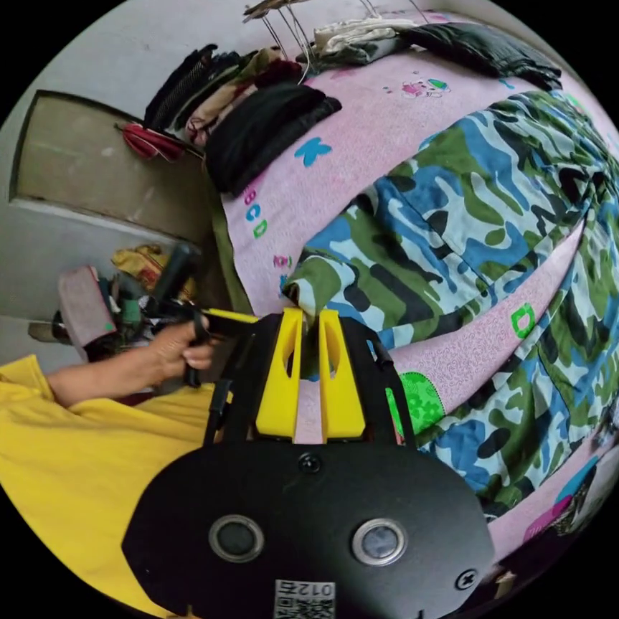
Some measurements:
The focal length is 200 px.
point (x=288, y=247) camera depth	0.377 meters
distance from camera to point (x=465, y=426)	0.196 meters
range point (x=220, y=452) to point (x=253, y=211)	0.495 meters
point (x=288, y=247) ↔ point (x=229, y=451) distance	0.369 meters
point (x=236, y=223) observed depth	0.467 meters
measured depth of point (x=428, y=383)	0.236 meters
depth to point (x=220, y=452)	0.044 meters
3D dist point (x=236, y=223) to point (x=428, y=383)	0.529 meters
